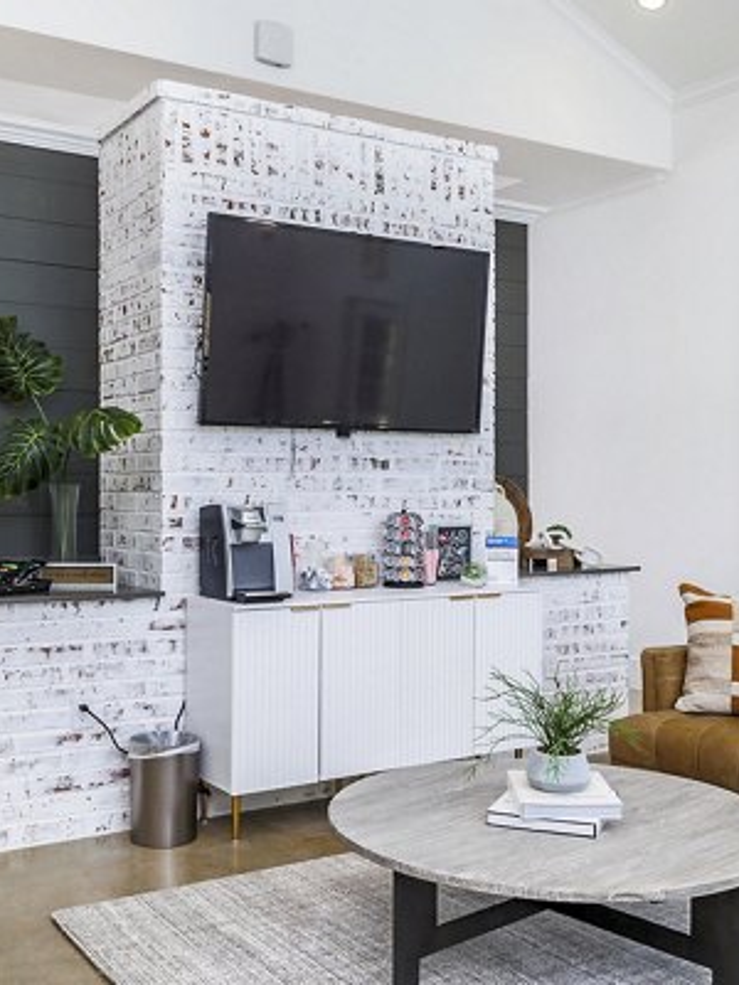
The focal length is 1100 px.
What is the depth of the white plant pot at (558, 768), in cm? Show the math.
Edges: (525, 770), (591, 774)
Actual size ≈ 16.8 cm
Size in pixels = √((591 - 525)² + (774 - 770)²) = 66 px
Depth = focal length · actual size / size in pixels = 1100 · 16.8 / 66 = 280.0 cm
